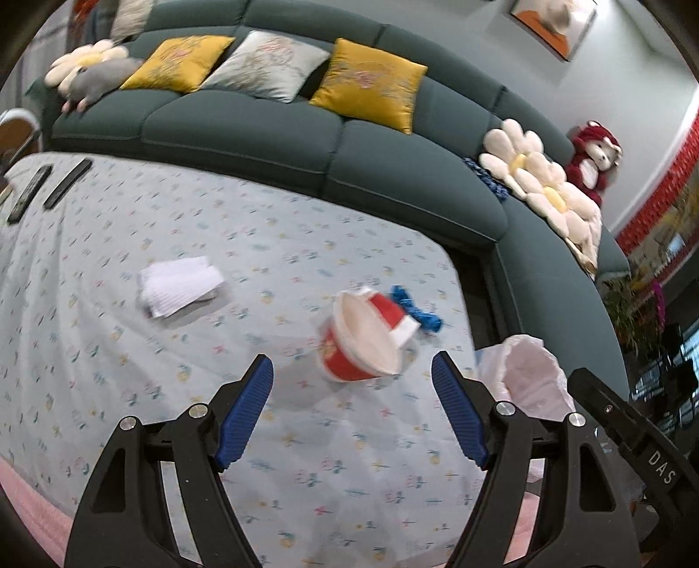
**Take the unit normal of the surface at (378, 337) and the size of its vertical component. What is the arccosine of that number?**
Approx. 9°.

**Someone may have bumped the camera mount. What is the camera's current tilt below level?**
Approx. 48°.

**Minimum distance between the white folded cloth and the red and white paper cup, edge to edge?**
Approx. 12.9 cm.

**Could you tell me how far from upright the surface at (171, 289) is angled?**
Approx. 85°.

